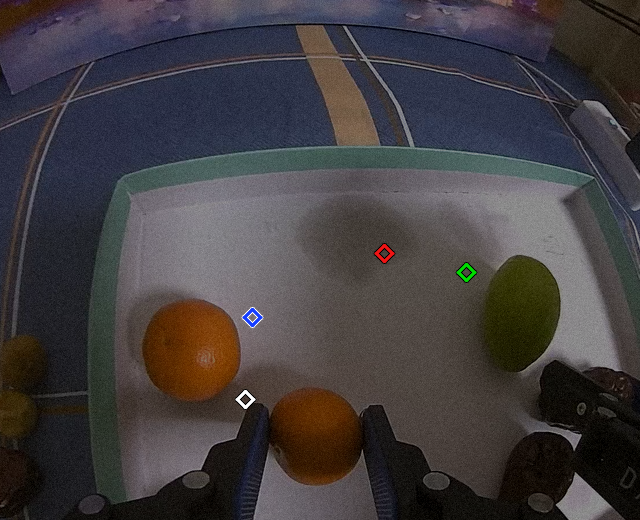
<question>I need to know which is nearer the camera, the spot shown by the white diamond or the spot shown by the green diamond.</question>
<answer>the spot shown by the white diamond</answer>
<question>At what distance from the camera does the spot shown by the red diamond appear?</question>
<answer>170 mm</answer>
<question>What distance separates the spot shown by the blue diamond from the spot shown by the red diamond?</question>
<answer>70 mm</answer>
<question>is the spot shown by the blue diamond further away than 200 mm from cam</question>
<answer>no</answer>
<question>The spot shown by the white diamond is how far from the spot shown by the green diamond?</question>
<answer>123 mm</answer>
